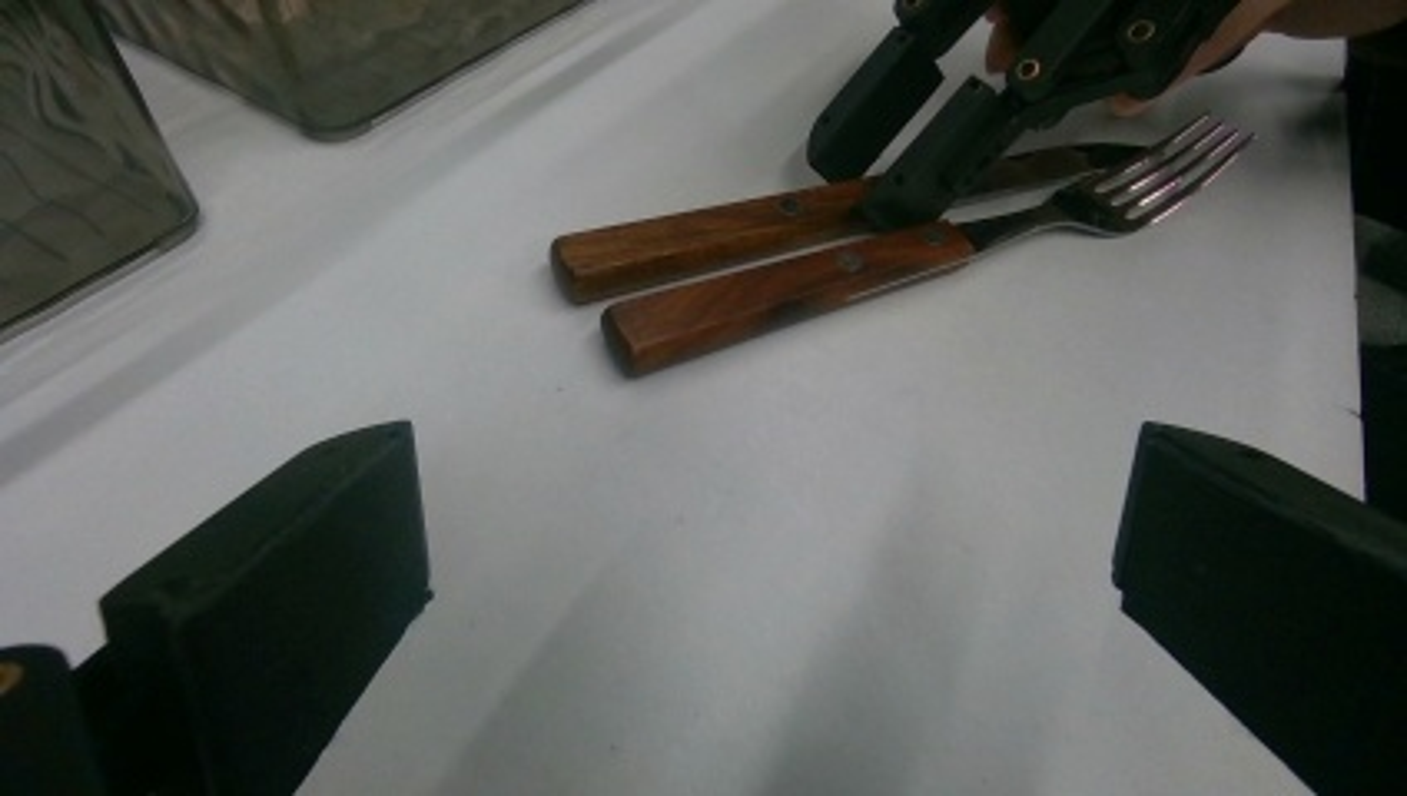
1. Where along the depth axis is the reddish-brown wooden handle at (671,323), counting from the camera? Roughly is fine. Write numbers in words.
one hundred fifty-six millimetres
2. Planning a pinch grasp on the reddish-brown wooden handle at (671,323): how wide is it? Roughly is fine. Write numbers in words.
fourteen millimetres
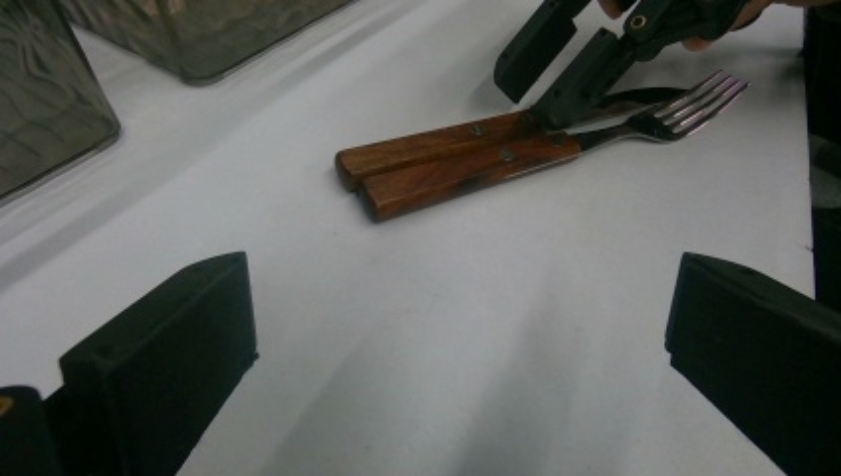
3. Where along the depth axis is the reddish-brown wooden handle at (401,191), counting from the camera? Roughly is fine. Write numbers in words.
one hundred fifty-seven millimetres
